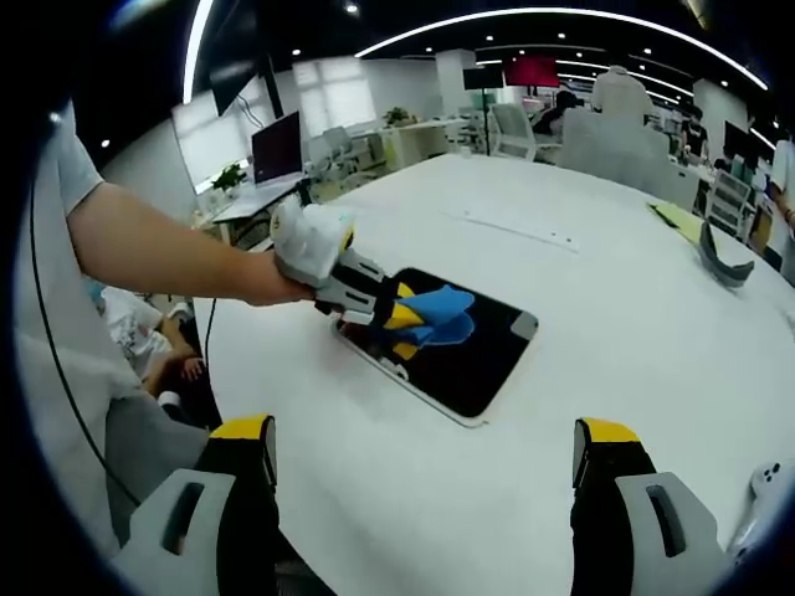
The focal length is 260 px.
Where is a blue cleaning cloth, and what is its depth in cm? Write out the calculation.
Position in the image: (442, 307)
Endpoints: (430, 292), (434, 344)
Apparent span = √((434 - 430)² + (344 - 292)²) = 52 px
Actual span ≈ 6.1 cm
Distance from the camera = focal length × actual span / apparent span = 260 × 6.1 / 52 = 30.5 cm
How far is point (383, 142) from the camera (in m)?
3.958
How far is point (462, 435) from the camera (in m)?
0.218
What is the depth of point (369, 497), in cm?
18.3
